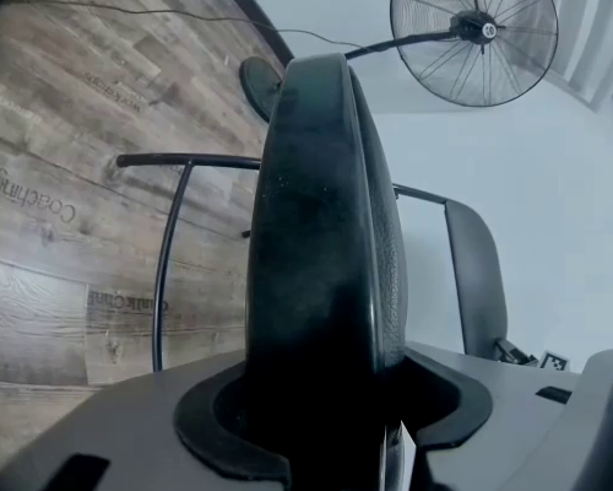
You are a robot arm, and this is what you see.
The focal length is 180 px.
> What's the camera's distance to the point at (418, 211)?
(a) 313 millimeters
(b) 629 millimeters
(b) 629 millimeters
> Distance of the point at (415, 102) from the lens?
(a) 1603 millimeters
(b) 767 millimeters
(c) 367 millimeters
(b) 767 millimeters
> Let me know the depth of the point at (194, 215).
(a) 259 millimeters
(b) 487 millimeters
(b) 487 millimeters
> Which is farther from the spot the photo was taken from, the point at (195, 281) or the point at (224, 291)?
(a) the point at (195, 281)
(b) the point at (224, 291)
(b) the point at (224, 291)
